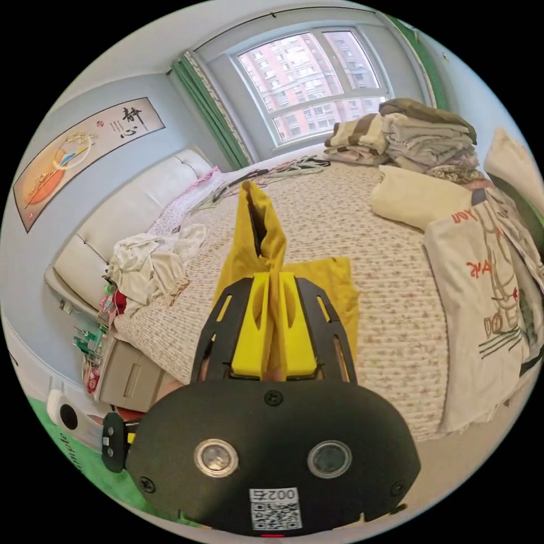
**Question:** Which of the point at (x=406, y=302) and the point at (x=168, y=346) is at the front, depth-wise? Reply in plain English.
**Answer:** Should be the point at (x=406, y=302).

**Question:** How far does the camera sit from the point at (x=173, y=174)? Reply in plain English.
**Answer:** Close to 133.9 centimetres.

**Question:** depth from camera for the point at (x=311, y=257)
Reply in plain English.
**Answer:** Estimated at 38.1 centimetres.

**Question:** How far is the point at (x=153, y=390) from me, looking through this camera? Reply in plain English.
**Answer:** I'd say 89.7 centimetres.

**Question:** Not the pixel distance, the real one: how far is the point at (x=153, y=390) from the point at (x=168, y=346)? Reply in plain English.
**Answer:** I'd say 113.5 centimetres.

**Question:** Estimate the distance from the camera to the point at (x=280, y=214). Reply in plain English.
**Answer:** 59.2 centimetres or so.

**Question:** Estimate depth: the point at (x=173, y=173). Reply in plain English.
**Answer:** I'd estimate 133.6 centimetres.

